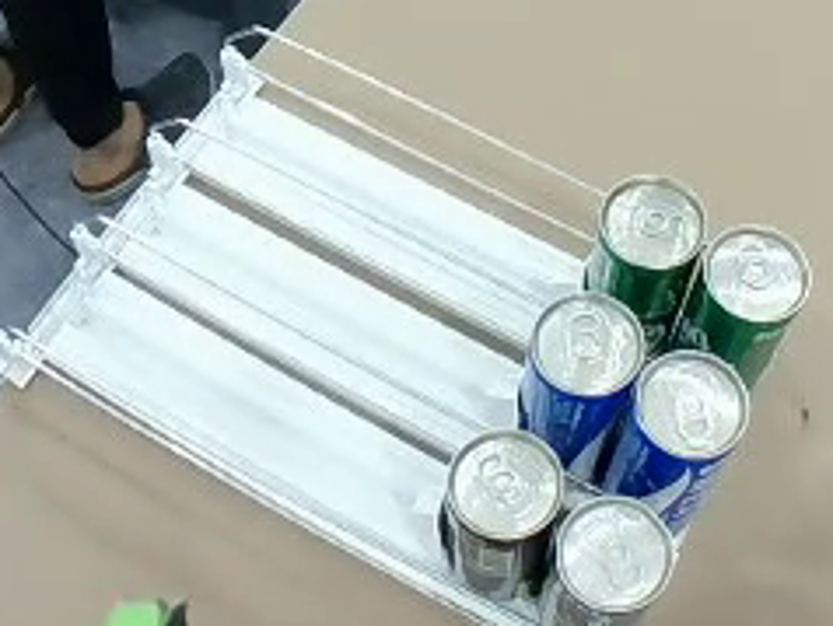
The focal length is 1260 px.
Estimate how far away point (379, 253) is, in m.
0.727
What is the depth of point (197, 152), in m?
0.754
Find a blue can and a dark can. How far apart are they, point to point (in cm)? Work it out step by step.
Blue can: at (586, 347), depth ≈ 56.0 cm
Dark can: at (687, 410), depth ≈ 54.8 cm
Offset across the image ≈ 5.2 cm
Depth offset = 56.0 - 54.8 = 1.2 cm
Distance = √(offset across the image² + depth offset²) = √(5.2² + 1.2²) = 5.3 cm
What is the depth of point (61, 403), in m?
0.675
